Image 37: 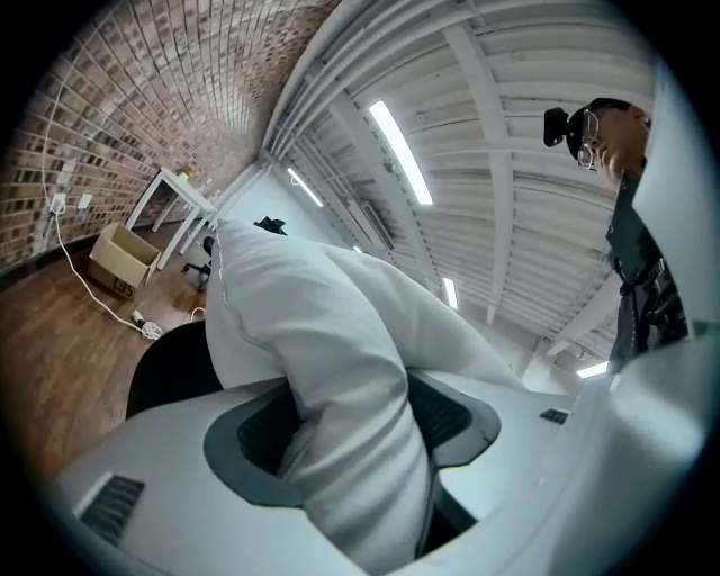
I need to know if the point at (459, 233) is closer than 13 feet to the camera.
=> Yes
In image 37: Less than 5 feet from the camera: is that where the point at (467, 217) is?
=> No
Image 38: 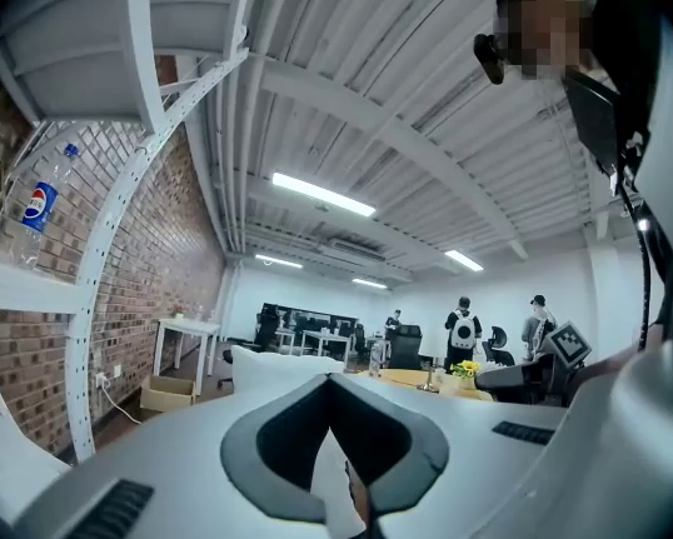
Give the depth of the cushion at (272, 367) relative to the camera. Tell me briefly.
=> Depth: 1.6 feet.
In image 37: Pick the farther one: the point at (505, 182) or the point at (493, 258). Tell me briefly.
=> The more distant is the point at (493, 258).
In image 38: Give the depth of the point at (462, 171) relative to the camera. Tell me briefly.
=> About 6.3 feet from the camera.
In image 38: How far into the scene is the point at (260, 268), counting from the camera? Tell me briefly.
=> Maybe 15.9 feet.
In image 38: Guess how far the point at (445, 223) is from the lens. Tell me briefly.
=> I'd estimate 10.2 feet.
